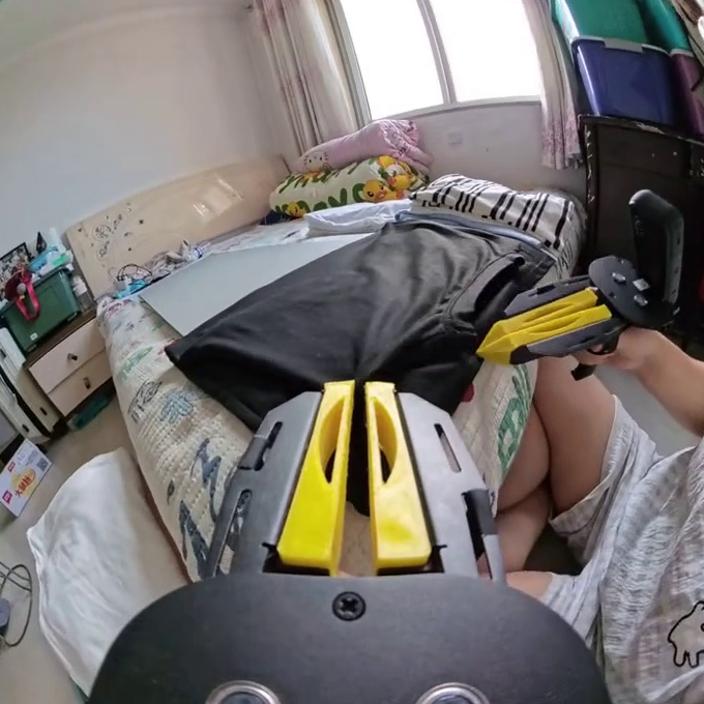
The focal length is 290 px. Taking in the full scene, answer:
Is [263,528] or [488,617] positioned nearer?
[488,617]

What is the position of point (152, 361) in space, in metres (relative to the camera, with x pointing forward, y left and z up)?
(0.433, 0.343, -0.011)

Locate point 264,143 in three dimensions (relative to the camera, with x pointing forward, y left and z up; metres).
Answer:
(2.496, 0.892, 2.157)

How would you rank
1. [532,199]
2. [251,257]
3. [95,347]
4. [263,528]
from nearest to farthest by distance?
[263,528], [532,199], [251,257], [95,347]

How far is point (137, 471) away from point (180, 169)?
8.822ft

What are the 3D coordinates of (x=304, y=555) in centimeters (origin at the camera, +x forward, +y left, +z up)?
(5.6, 1.1, -4.6)

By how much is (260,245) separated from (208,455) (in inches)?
44.33

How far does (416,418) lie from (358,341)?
0.635 feet

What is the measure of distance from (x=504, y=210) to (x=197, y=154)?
2702 mm

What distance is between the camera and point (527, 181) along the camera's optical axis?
4.973ft

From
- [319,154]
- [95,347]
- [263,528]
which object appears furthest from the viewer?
[319,154]

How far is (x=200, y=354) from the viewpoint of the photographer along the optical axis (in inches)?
12.55

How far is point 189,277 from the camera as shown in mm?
1044

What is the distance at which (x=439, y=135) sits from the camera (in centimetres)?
171.3

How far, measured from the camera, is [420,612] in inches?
1.54

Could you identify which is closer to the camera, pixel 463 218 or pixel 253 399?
pixel 253 399

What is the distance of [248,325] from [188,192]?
2.58 metres

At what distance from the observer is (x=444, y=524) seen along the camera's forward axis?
0.06 m

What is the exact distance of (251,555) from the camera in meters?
0.06

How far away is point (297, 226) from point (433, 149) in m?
1.20

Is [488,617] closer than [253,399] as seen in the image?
Yes

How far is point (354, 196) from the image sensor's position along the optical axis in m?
1.63

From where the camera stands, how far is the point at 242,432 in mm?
238
